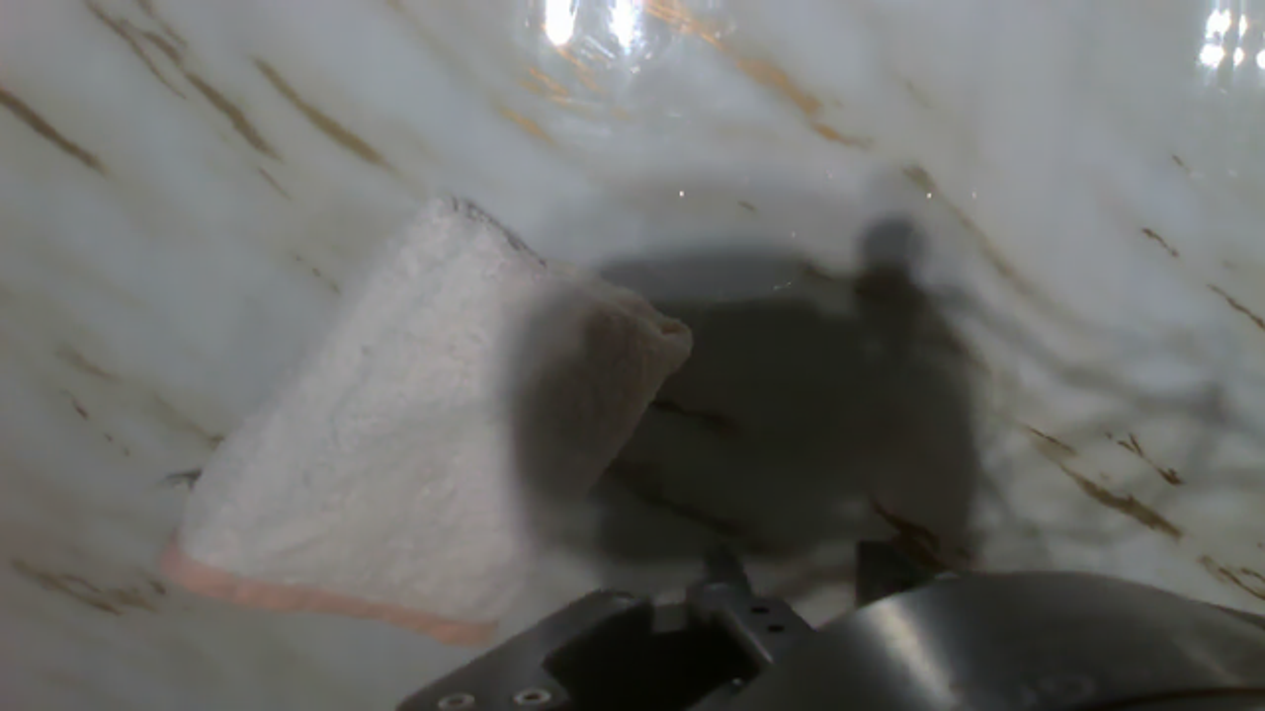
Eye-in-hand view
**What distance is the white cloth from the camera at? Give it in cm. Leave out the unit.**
36.3

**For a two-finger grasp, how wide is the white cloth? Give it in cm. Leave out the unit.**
12.9

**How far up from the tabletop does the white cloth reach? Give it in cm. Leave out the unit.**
8.1

